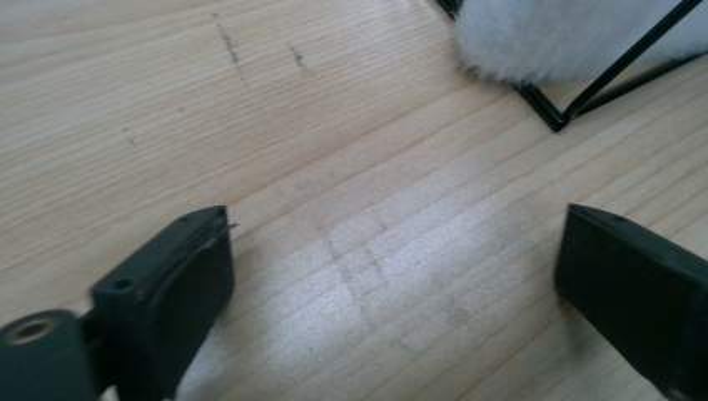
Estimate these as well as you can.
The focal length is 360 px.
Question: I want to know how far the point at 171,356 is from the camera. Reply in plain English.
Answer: It's 63 mm away.

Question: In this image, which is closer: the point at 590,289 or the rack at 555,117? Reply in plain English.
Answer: Pretty sure it's the point at 590,289.

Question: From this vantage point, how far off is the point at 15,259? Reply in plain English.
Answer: I'd say 106 mm.

